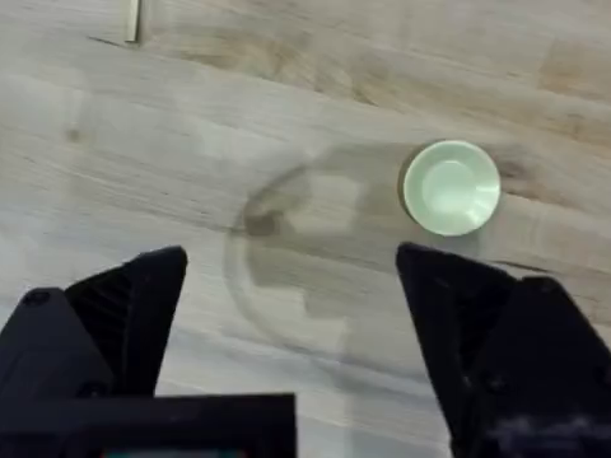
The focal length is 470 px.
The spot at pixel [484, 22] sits 39 centimetres from the camera.
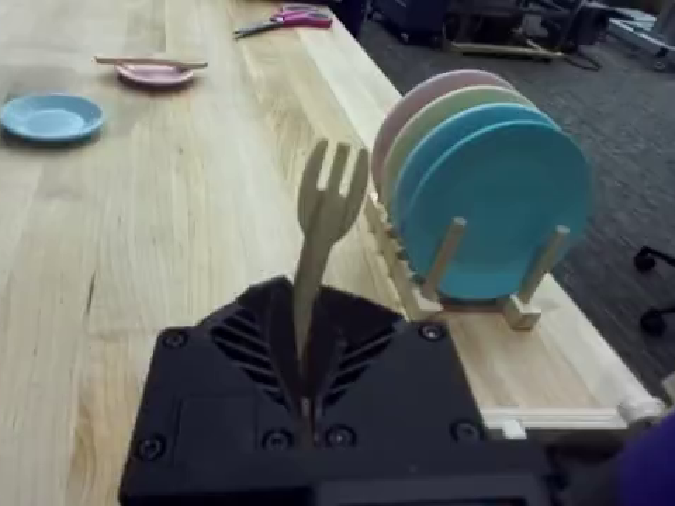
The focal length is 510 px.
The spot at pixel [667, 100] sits 380 centimetres from the camera.
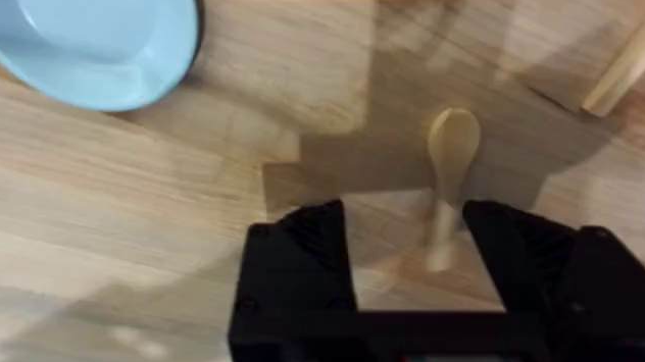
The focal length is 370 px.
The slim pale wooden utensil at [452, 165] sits 20 centimetres from the camera.
